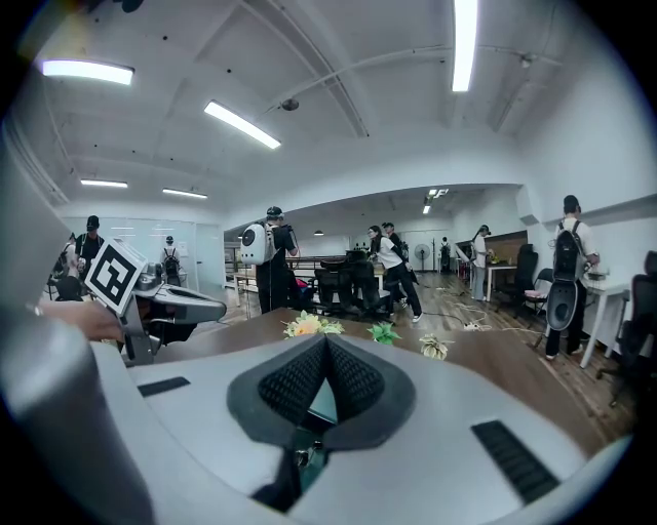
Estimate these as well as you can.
Input: What's the as-the-crow-flies distance from pixel (271, 156) to pixel (213, 144) (feet)?
Output: 4.7 ft
Input: Find the depth of pixel (394, 319). Use feet.
Output: 7.1 ft
Input: Please identify which of pixel (199, 269) and pixel (394, 355) is nearest the camera.
Output: pixel (394, 355)
Input: Between pixel (244, 140) and pixel (417, 171), which is further from where the shot was taken?
Output: pixel (244, 140)
Input: If you stretched a string from pixel (244, 140) straight to pixel (417, 171), how long would it be (feet)?
Output: 11.5 ft
Input: What's the depth to pixel (271, 156) (feet)?
Output: 10.8 ft
Input: how far away is pixel (213, 144) from the camera in this shot
Use feet.
Output: 8.2 ft
